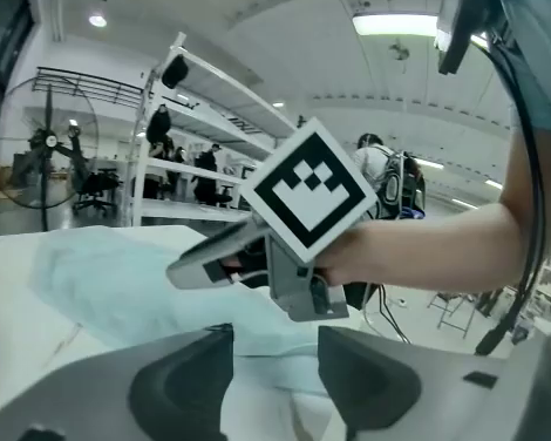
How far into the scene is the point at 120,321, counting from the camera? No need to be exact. 17 centimeters from the camera.
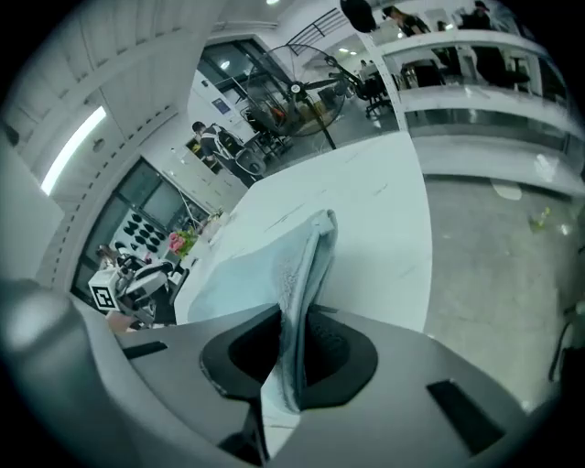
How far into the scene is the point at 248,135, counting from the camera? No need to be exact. 299 centimeters from the camera.
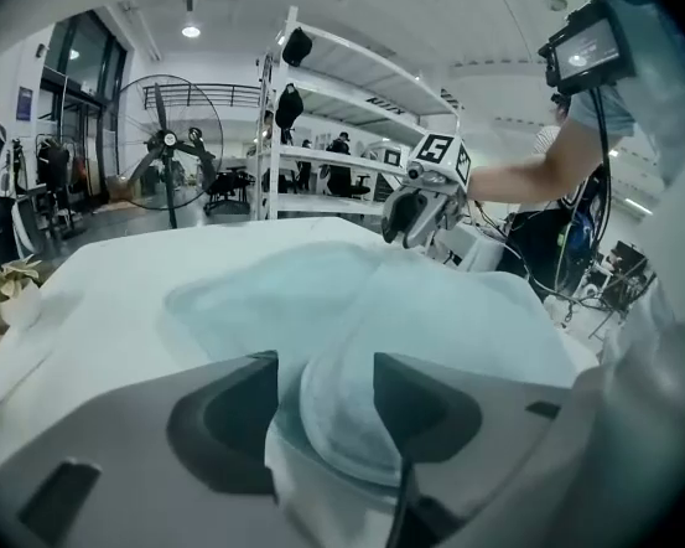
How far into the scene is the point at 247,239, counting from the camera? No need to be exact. 33 centimeters from the camera.
